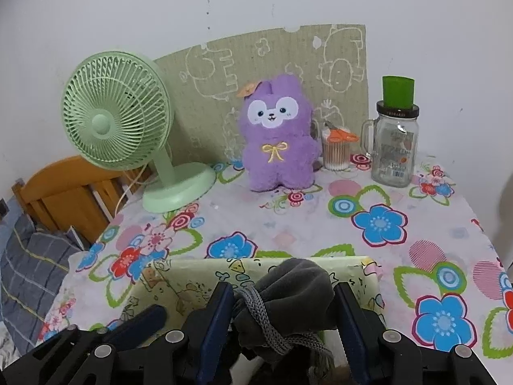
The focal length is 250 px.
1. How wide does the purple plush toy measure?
0.117 m
